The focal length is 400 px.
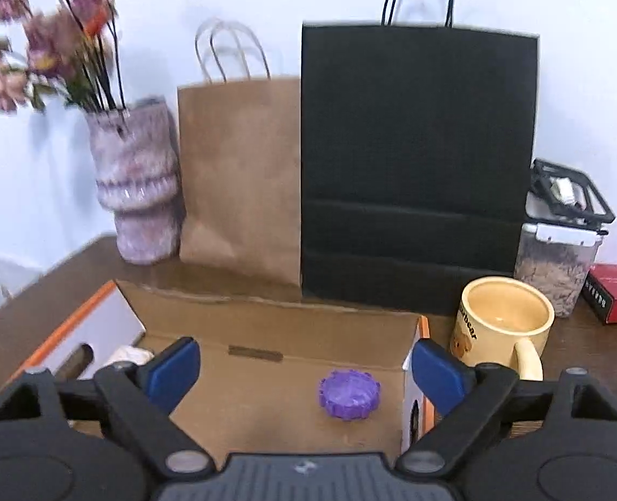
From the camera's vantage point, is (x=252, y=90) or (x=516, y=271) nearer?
(x=516, y=271)

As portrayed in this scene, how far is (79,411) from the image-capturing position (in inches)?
3.06

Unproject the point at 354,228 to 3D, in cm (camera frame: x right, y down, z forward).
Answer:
(5.2, -2.5, 45.6)

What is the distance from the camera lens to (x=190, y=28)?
0.511m

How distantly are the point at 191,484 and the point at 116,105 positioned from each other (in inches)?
22.39

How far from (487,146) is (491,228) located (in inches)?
3.51

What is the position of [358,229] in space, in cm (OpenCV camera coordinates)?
(5.7, -2.4, 45.4)

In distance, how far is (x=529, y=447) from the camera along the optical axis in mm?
55

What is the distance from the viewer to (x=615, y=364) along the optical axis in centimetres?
34.5

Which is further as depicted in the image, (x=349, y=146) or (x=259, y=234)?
(x=259, y=234)

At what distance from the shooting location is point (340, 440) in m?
0.306

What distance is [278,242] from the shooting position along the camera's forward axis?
1.711ft

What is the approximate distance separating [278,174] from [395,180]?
6.03 inches

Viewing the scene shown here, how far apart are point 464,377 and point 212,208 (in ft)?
1.647

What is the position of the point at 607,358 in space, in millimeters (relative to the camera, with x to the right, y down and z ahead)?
(341, 123, 355)

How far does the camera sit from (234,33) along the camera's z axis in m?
0.498

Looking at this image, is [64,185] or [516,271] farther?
[64,185]

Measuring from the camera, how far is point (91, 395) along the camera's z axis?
0.078 meters

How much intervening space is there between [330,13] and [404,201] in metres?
0.264

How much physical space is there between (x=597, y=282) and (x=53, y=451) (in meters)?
0.568

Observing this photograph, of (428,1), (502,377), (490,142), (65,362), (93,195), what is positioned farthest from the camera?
(93,195)

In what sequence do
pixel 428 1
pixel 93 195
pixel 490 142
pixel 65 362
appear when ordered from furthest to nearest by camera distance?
pixel 93 195 → pixel 428 1 → pixel 490 142 → pixel 65 362

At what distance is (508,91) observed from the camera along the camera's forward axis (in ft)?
1.109
